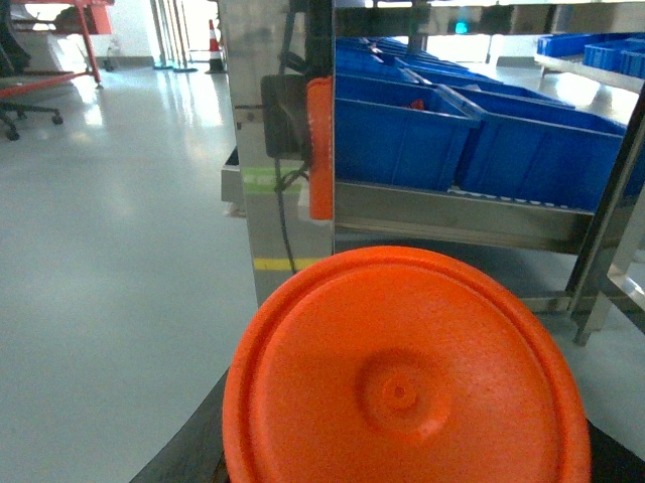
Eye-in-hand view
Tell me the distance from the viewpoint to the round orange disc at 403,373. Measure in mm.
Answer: 64 millimetres
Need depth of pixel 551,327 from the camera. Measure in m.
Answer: 0.954 metres
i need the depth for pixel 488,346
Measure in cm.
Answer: 6.5 centimetres
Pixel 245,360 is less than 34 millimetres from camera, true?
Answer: no
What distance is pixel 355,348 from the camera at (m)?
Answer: 0.064 metres
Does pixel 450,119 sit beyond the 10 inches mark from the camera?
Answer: yes
